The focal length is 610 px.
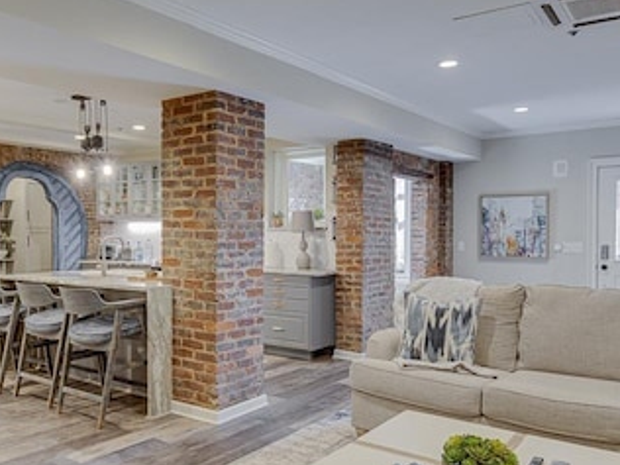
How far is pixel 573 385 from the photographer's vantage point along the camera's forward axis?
10.9 feet

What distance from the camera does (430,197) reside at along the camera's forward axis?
7.95 meters

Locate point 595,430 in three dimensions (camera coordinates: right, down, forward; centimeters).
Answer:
(135, 95, 298)

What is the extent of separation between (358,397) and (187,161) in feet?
6.42

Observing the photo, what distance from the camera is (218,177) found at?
408cm

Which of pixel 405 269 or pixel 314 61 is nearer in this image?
pixel 314 61

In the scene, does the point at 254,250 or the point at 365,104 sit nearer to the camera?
the point at 254,250

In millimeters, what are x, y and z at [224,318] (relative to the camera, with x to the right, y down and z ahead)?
(-597, 600, 4111)

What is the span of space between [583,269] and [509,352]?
3803 mm

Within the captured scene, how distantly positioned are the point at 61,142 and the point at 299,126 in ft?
12.0

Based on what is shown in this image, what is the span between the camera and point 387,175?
6618mm

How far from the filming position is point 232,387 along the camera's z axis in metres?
4.13

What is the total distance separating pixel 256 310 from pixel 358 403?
3.48ft

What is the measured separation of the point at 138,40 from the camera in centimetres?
321

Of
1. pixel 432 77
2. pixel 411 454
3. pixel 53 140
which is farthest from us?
pixel 53 140

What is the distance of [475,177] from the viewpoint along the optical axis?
7.83m

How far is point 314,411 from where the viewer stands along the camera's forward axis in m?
4.31

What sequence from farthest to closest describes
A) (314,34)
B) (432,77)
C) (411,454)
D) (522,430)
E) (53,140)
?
(53,140)
(432,77)
(314,34)
(522,430)
(411,454)

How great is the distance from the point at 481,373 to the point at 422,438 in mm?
1190

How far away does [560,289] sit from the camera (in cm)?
379

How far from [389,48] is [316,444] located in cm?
263

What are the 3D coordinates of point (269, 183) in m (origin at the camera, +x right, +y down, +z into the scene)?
(-0.50, -0.57, 7.27)

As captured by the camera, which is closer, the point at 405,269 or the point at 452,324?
the point at 452,324
